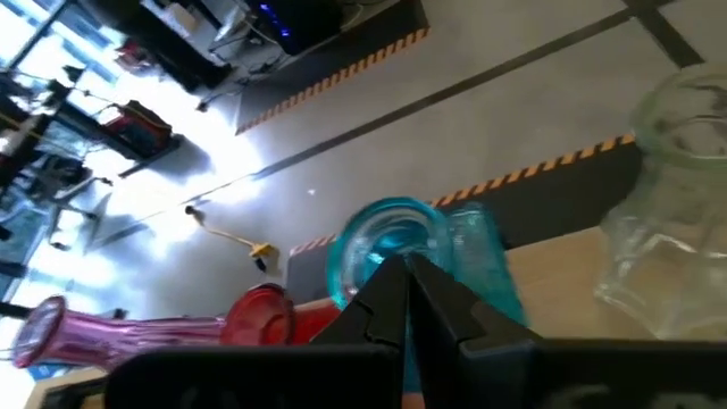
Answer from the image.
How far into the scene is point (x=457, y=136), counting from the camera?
About 5.3 ft.
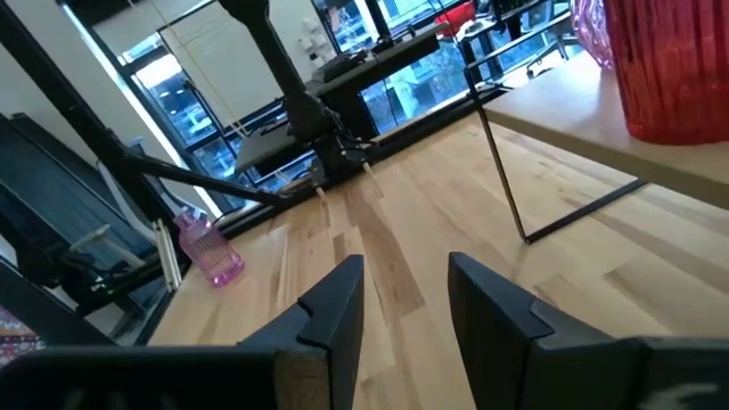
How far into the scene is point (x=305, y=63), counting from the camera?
About 11.0 ft.
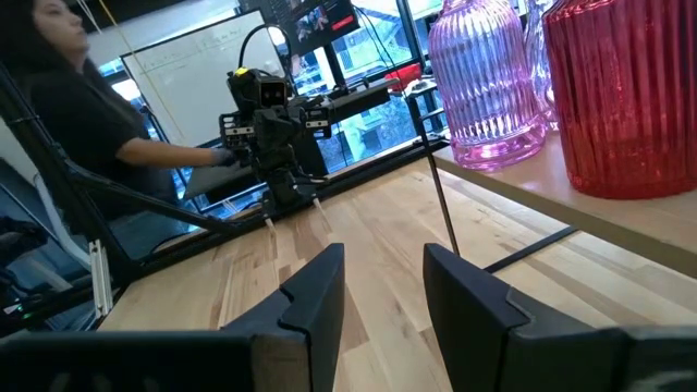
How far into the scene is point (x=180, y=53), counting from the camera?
About 10.4 ft.
